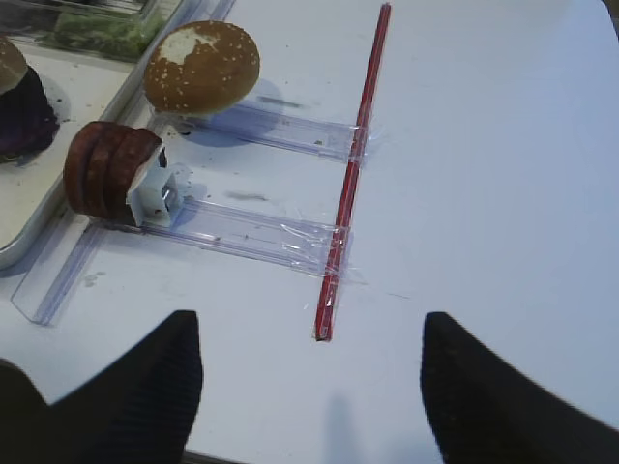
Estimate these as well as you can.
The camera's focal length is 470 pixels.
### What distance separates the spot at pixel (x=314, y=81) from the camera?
44.1 cm

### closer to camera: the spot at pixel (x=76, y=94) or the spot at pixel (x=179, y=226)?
the spot at pixel (x=179, y=226)

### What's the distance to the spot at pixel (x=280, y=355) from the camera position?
28.9 cm

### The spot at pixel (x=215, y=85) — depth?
33.0 cm

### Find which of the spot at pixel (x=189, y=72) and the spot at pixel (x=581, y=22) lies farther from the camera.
the spot at pixel (x=581, y=22)

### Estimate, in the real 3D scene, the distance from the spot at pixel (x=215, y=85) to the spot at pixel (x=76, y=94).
14.7 cm

